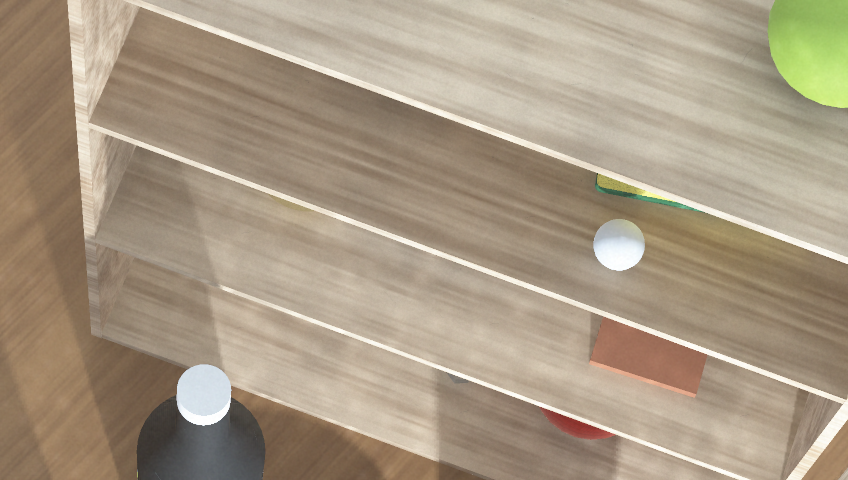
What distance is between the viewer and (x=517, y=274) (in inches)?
58.42

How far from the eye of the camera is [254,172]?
1.492 meters

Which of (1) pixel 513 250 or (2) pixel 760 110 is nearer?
(2) pixel 760 110

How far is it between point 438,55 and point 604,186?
197 millimetres

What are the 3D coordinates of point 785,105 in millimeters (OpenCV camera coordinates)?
(178, -66, 1341)

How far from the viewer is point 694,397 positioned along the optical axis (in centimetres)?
165.3

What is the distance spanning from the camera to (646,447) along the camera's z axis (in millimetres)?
1823

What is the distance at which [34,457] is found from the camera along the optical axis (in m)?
1.790

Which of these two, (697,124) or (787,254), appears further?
(787,254)

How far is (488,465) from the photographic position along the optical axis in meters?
1.809

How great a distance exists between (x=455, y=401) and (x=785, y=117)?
536 mm

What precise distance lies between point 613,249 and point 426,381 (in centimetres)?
38.3

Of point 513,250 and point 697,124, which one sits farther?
point 513,250

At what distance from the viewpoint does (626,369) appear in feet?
5.409

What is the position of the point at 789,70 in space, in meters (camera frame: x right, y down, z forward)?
(0.176, -0.082, 1.308)

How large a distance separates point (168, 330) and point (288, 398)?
0.093 meters

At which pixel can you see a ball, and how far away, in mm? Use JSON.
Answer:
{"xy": [619, 244], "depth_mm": 1466}

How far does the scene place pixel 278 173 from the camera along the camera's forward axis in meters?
1.493
